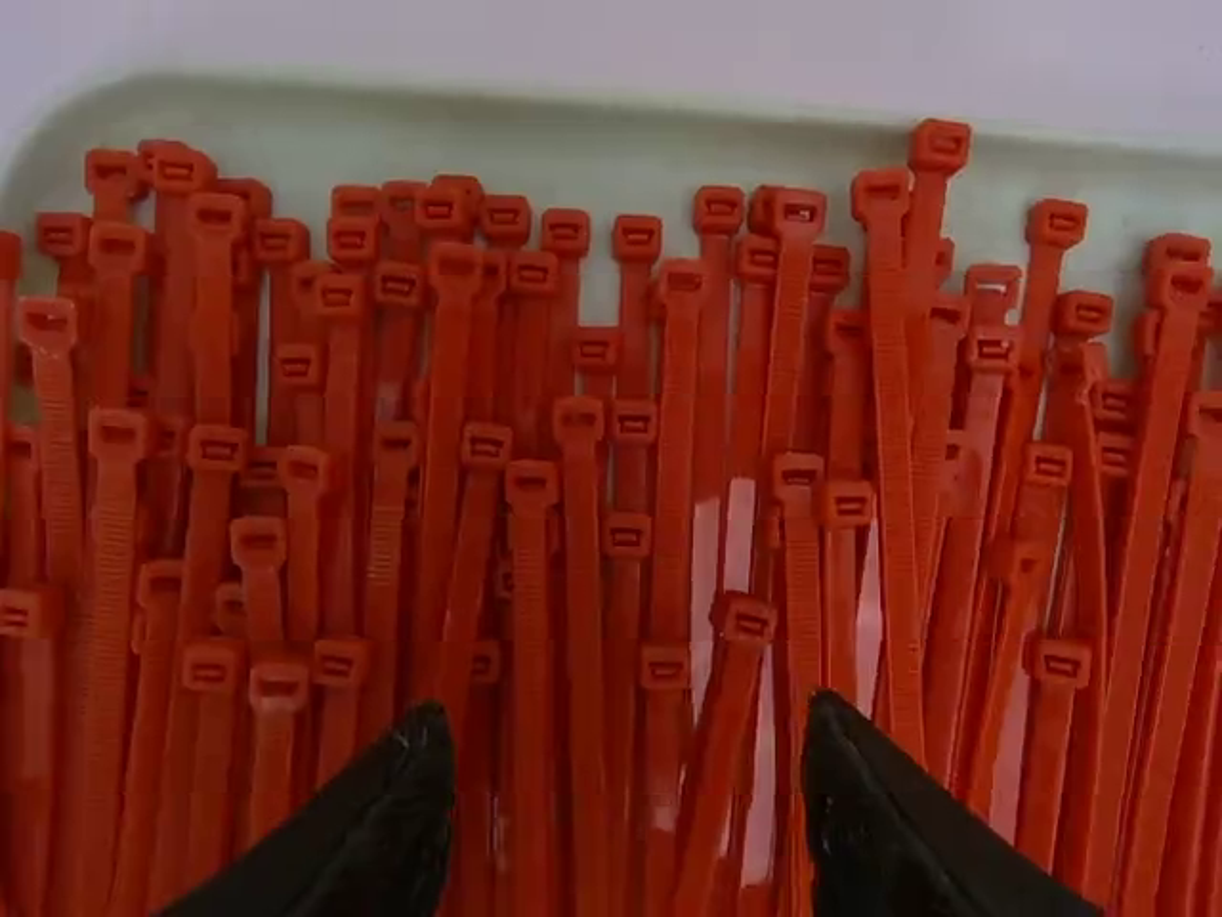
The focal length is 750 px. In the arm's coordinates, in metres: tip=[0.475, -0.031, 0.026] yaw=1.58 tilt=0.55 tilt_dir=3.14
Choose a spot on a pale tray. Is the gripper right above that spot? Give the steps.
Pale tray: at (575, 134)
Where the gripper would land: (629, 675)
Gap right in the picture ≈ -0.010 m
Gap up in the picture ≈ 0.103 m
Picture right, in the arm's axes = (cos(yaw), sin(yaw)) = (cos(1.58), sin(1.58)) = (-0.009, 1.000)
Picture up, in the arm's axes = (-sin(yaw), cos(yaw)) = (-1.000, -0.009)
Move = gap right × picture right + gap up × picture up = -0.010 × (-0.009, 1.000) + 0.103 × (-1.000, -0.009) = (-0.103, -0.011) m
Target = tip + move = (0.475, -0.031) + (-0.103, -0.011) = (0.372, -0.042) m
Length of the move = √((-0.103)² + (-0.011)²) = 0.104 m
Lined up (within 0.02 m)? 0.104 ≥ 0.02, so no
